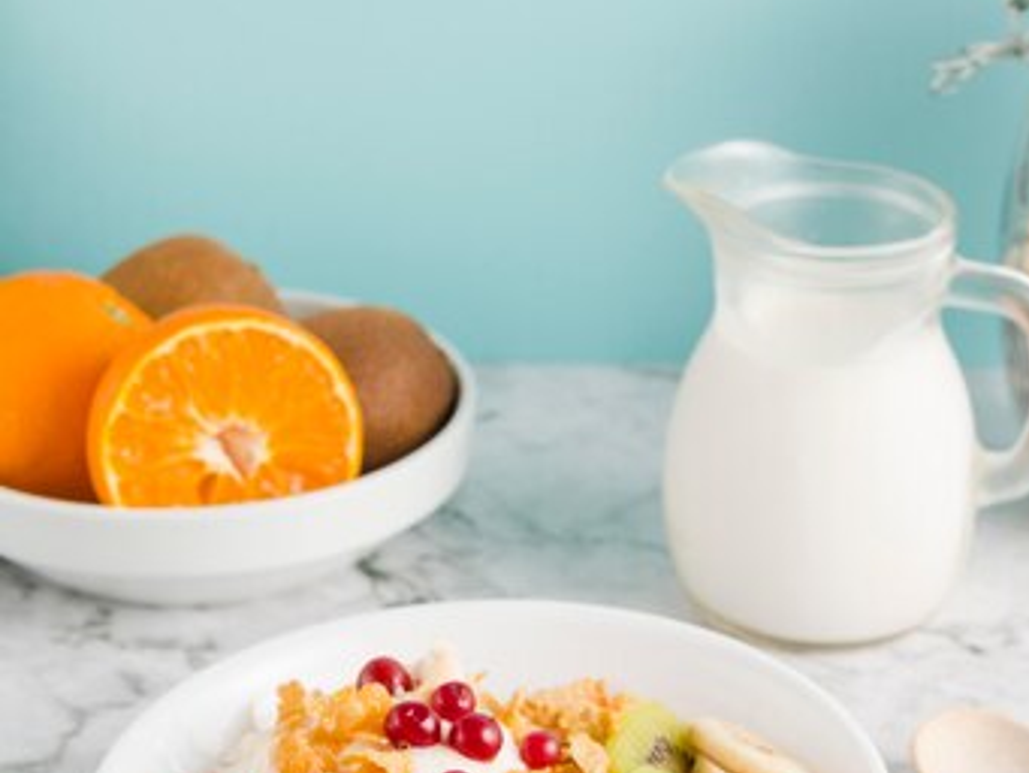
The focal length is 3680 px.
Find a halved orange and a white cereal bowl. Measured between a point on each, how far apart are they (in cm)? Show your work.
Halved orange: at (221, 412), depth ≈ 100.0 cm
White cereal bowl: at (502, 662), depth ≈ 92.3 cm
Gap in the image plane ≈ 10.0 cm
Depth gap = 100.0 - 92.3 = 7.7 cm
Total distance = √(gap in the image plane² + depth gap²) = √(10.0² + 7.7²) = 12.6 cm
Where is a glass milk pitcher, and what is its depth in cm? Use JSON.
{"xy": [840, 397], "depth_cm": 97.4}
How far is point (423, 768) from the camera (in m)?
0.83
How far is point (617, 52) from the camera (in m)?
1.14
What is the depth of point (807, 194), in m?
1.02
